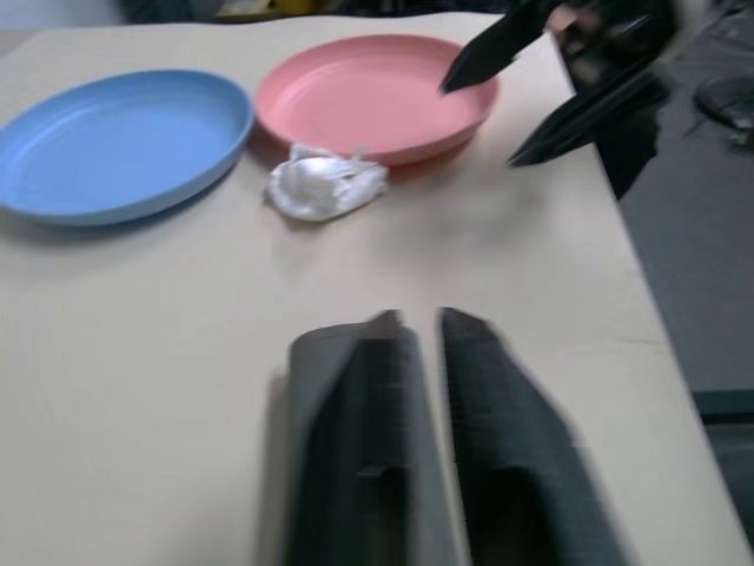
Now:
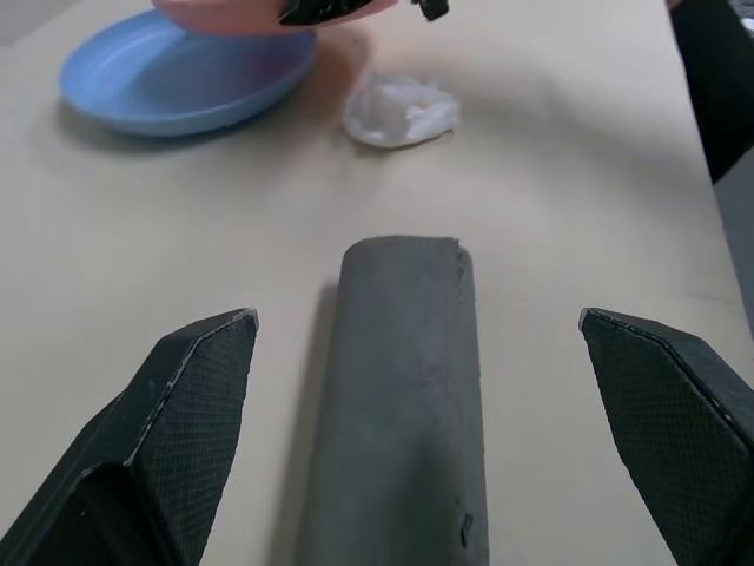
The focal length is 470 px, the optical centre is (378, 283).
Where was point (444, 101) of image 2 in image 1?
[370, 170]
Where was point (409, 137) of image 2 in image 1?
[339, 208]
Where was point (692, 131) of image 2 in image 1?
[599, 177]
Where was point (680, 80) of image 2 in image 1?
hidden
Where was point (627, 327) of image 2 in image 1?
on the gripper
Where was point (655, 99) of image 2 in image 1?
hidden
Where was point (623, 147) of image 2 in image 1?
[541, 199]
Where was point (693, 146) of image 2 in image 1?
[601, 192]
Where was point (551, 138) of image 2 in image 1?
[475, 195]
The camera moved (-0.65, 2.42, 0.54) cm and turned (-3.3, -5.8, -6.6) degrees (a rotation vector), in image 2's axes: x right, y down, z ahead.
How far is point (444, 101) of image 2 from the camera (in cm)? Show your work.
In image 1: (370, 170)
Lens distortion: small
Without the rotation = (370, 170) rotated by (3.3, 5.8, 6.6) degrees = (433, 143)
Disparity in y = 143 - 101 = 42 px
Pixels from centre = 143 - 283 = -140 px
Depth = (focal length × move down - pixels from centre × move ahead) / disparity = (470 × 2.42 - (-140) × 0.54) / 42 = (1137.4 - (-75.6)) / 42 = 1213 / 42 = 28.9 cm
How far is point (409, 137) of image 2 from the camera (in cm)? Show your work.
In image 1: (339, 208)
Lens distortion: small
Without the rotation = (339, 208) rotated by (3.3, 5.8, 6.6) degrees = (397, 179)
Disparity in y = 179 - 137 = 42 px
Pixels from centre = 179 - 283 = -104 px
Depth = (focal length × move down - pixels from centre × move ahead) / disparity = (470 × 2.42 - (-104) × 0.54) / 42 = (1137.4 - (-56.16)) / 42 = 1193.56 / 42 = 28.4 cm
